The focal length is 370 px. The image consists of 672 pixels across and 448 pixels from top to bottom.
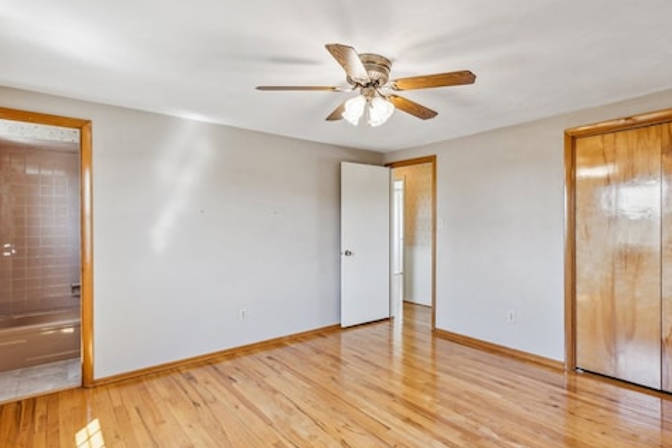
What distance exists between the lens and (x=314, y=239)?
4.56 meters

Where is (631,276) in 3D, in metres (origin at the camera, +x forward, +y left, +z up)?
(2.79, -2.42, -0.43)

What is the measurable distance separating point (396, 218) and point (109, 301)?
4283mm

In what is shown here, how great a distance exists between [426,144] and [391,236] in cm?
133

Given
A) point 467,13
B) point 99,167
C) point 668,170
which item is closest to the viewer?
point 467,13

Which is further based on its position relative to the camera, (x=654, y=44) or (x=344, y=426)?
(x=344, y=426)

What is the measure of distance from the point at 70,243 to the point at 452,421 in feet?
15.5

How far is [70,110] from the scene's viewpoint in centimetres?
322

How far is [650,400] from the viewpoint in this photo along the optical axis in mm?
2535

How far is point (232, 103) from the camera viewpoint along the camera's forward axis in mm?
3194

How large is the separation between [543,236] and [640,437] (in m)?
1.71

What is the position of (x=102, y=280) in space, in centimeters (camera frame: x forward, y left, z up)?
(330, 187, -46)

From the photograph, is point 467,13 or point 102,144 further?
point 102,144

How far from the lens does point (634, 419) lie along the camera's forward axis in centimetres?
231

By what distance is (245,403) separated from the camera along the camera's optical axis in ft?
9.36

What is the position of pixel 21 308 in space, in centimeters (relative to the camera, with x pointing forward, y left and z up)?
(460, 344, -95)

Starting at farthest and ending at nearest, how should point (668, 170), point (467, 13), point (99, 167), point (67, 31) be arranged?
point (99, 167), point (668, 170), point (67, 31), point (467, 13)

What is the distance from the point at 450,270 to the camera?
165 inches

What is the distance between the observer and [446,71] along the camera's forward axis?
7.67 feet

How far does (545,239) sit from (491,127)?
49.1 inches

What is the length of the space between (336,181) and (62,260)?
336 cm

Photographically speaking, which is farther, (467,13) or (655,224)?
(655,224)

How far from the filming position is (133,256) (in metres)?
3.45
